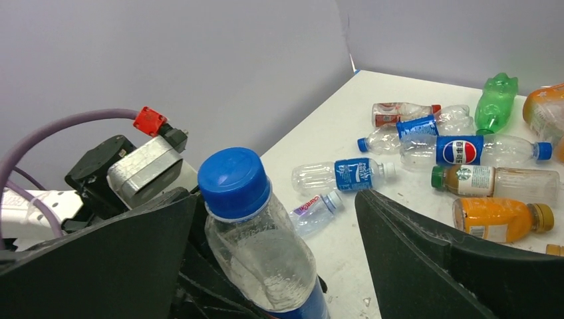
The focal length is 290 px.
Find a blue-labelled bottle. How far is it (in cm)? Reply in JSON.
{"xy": [355, 174], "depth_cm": 57.6}
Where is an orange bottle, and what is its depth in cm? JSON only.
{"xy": [494, 218], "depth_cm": 41.2}
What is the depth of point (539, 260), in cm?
4.5
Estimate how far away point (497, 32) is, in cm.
57.7
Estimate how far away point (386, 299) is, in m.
0.108
